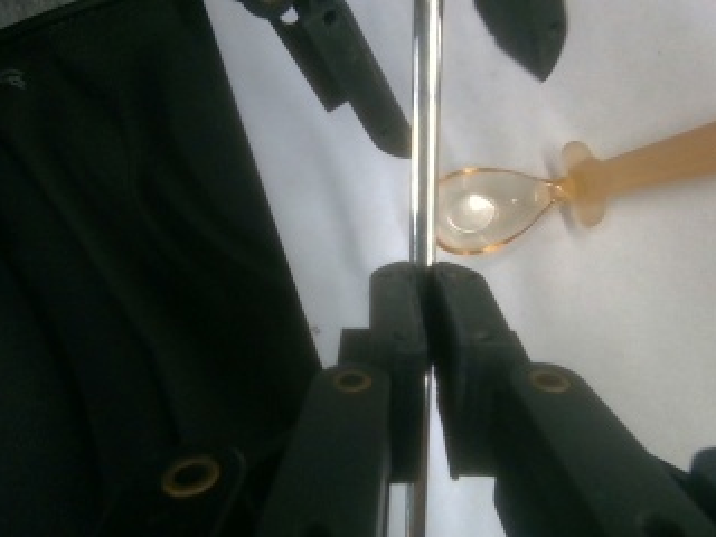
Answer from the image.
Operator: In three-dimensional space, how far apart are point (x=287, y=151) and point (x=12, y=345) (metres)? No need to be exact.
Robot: 0.13 metres
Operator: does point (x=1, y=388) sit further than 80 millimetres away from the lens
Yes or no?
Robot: yes
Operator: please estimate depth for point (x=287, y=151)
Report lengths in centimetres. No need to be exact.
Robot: 17 centimetres
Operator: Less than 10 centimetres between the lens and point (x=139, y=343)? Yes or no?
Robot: no
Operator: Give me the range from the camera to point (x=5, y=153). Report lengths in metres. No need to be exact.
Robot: 0.23 metres
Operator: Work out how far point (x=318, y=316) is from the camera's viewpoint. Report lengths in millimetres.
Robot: 167 millimetres
